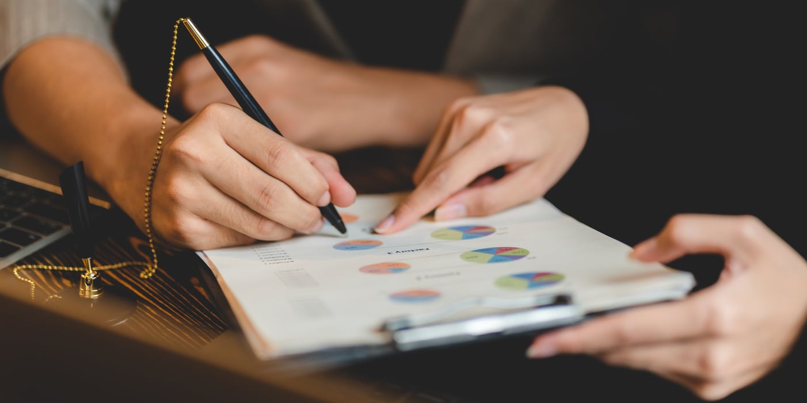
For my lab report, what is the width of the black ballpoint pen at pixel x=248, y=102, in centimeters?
0.9 centimeters.
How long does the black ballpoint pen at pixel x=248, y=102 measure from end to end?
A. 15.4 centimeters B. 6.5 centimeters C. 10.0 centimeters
A
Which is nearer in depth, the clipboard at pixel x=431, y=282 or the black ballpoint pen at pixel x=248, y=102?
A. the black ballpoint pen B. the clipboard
B
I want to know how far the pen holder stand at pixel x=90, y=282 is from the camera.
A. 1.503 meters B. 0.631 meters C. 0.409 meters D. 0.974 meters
C
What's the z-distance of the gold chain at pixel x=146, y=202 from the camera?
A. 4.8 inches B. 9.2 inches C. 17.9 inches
C
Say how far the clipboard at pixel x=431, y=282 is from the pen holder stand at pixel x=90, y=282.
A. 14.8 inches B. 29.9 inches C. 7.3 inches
C
